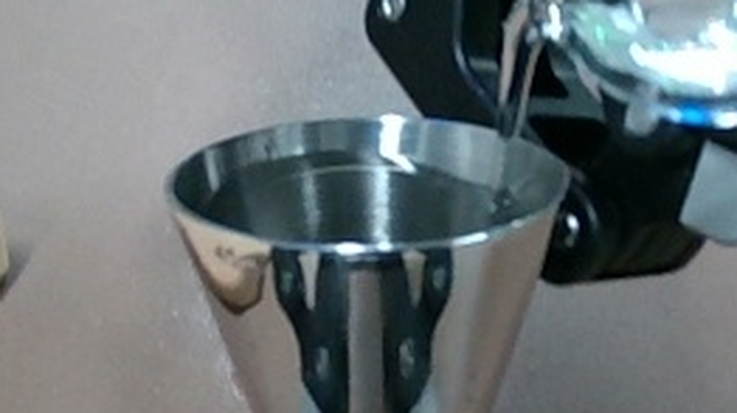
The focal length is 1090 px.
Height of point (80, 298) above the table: 0.0cm
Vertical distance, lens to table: 22.6cm
